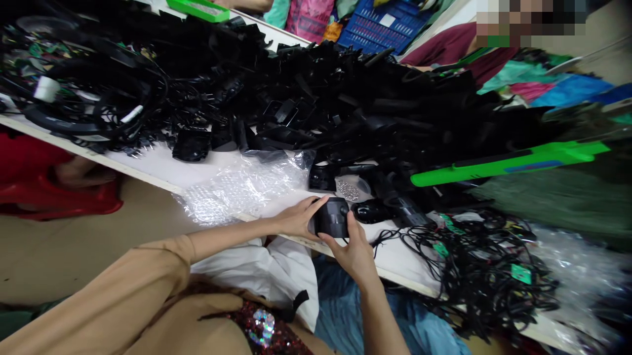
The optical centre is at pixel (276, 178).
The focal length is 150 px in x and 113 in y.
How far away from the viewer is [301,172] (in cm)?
42.2

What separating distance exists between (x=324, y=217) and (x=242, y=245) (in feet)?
0.907

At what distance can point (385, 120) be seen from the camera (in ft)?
1.352

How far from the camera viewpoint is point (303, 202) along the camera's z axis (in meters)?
0.356

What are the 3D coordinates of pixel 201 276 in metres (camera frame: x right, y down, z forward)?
(-0.177, 0.308, 0.365)

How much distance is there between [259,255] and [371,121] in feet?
1.952

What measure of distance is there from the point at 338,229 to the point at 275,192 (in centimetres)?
17.1

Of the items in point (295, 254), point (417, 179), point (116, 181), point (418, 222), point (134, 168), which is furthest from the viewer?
point (116, 181)

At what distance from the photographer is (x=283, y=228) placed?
1.018ft

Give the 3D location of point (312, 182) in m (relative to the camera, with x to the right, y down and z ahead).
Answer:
(0.101, 0.016, 0.432)

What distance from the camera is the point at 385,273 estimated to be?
0.356 meters

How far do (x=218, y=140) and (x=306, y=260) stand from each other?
52.4 centimetres

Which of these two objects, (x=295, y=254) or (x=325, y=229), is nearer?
(x=325, y=229)

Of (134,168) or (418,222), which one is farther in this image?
(418,222)

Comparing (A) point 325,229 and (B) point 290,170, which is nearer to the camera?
(A) point 325,229

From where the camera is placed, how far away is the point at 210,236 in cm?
26.9

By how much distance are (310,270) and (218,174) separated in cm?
43.8

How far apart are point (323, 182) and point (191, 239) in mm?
342

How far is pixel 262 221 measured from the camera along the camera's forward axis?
0.315m

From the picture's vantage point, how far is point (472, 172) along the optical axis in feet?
0.814

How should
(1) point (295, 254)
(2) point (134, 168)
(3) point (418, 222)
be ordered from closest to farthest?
(2) point (134, 168), (3) point (418, 222), (1) point (295, 254)

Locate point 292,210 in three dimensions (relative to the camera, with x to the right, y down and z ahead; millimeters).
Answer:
(36, 96, 344)

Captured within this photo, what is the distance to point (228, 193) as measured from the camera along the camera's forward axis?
0.353 m
